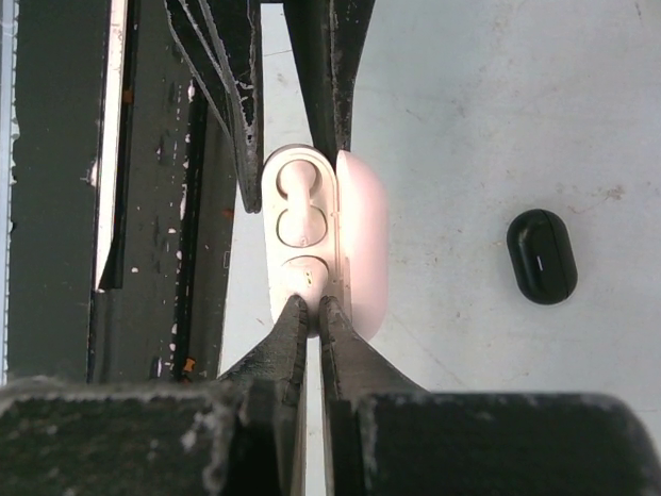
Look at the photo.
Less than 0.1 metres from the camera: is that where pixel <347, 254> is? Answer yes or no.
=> no
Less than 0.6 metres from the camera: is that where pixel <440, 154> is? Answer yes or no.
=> yes
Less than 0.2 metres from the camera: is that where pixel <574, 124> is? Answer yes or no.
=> no
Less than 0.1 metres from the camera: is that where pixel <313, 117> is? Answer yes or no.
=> no
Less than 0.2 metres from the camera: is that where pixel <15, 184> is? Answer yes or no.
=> no
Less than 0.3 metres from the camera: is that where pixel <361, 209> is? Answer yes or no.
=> yes
